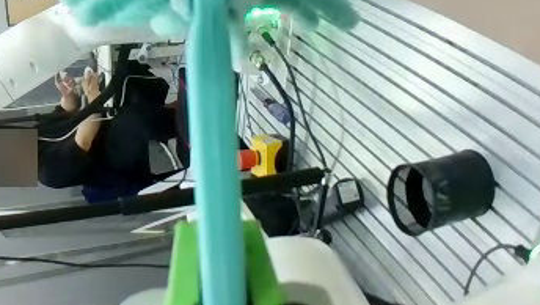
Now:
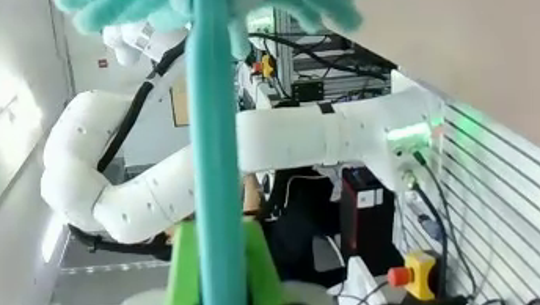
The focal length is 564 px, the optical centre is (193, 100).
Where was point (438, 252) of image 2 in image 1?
[285, 136]
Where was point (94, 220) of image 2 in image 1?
out of view
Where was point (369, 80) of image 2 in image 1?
out of view
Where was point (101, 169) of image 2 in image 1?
out of view
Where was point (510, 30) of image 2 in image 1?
out of view
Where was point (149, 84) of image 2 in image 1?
out of view
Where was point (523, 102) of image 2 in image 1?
out of view
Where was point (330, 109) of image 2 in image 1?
out of view
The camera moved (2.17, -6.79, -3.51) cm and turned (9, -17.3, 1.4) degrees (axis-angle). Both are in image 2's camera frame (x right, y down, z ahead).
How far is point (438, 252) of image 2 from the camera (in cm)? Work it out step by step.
Match in image 1: (285, 136)
Lens distortion: too large to triangulate
Depth by eye ≈ 95.9 cm
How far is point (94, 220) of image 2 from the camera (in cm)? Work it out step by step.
Match in image 1: out of view, so can't triangulate
Depth by eye ≈ 100.3 cm
